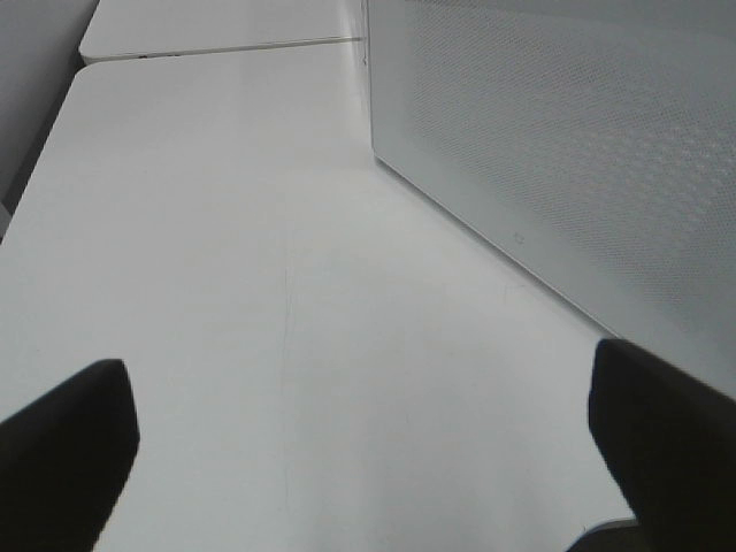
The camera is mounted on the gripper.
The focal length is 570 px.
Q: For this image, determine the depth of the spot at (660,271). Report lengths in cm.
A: 33.6 cm, roughly.
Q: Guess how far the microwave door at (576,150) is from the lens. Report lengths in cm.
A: Approximately 34.0 cm.
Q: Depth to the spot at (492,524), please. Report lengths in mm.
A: I'd say 336 mm.
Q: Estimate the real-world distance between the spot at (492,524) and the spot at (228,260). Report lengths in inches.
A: It comes to 11.2 in.
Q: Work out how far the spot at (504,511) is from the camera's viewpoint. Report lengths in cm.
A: It's about 34.0 cm away.
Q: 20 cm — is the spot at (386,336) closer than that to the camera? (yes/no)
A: No
